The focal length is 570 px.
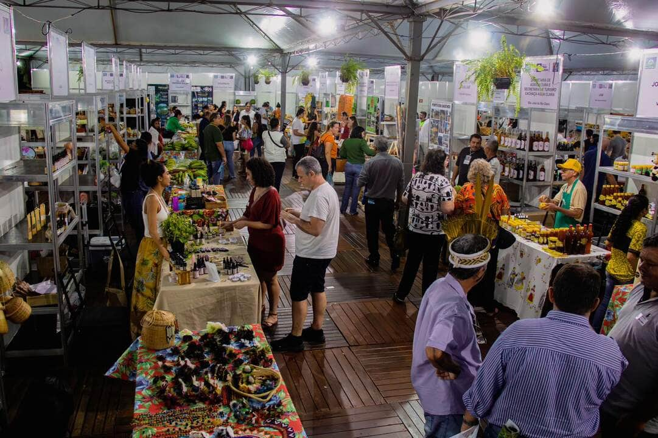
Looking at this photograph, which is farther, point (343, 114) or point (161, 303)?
point (343, 114)

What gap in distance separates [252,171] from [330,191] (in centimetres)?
76

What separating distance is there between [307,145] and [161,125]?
1061 centimetres

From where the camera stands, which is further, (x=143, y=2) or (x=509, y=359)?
(x=143, y=2)

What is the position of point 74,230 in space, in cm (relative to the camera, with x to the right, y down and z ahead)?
(-320, 14, 716)

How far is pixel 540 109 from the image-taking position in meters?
7.80

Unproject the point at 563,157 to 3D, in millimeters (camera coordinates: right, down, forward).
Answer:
(3825, -1006, 9250)

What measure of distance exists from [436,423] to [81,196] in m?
5.80

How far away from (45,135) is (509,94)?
598 centimetres

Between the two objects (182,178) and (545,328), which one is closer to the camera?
(545,328)

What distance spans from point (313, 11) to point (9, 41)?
327 inches

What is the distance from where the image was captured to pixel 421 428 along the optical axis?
370 cm

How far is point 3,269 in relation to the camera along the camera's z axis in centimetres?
351

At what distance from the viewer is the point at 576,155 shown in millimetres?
9078

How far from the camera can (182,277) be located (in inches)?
157

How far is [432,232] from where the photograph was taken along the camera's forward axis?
5.28m

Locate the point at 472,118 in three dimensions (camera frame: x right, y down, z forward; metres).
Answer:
(2.26, -1.58, 8.98)

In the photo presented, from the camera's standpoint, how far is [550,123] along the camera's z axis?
26.2ft

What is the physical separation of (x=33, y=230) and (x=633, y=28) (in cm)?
1117

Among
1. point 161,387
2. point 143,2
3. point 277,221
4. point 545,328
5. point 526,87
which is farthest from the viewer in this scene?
point 143,2

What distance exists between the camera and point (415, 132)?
28.2 feet

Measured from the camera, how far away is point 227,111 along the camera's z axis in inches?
671

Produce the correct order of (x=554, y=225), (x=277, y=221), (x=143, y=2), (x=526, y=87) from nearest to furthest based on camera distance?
1. (x=277, y=221)
2. (x=554, y=225)
3. (x=526, y=87)
4. (x=143, y=2)
